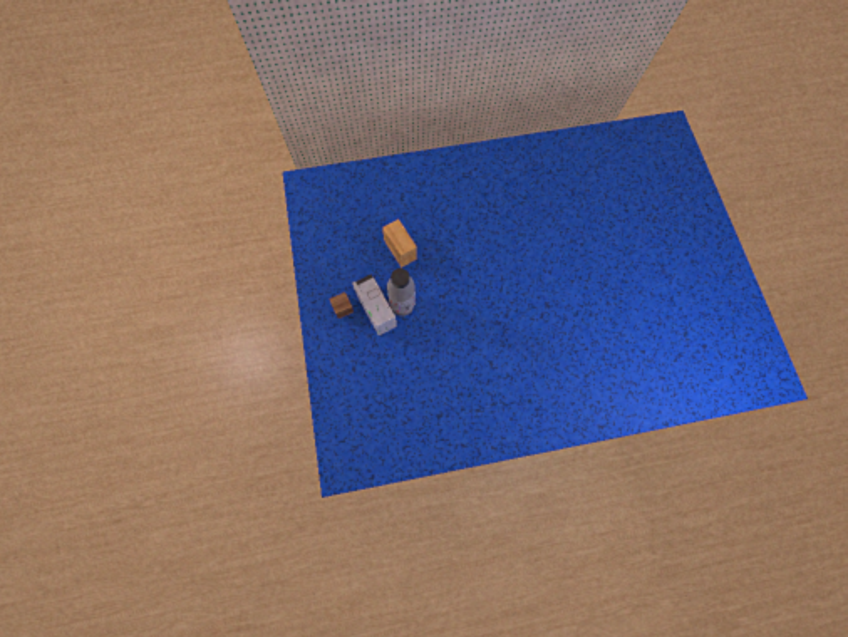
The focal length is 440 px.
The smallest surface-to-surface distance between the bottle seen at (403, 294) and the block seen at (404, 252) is 2.0 in.
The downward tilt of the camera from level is 73 deg.
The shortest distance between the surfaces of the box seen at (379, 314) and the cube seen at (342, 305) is 0.7 in.
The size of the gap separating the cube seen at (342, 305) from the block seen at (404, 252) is 4.7 in.
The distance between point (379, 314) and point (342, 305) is 3.1 in.
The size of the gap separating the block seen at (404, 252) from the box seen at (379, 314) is 2.5 in.
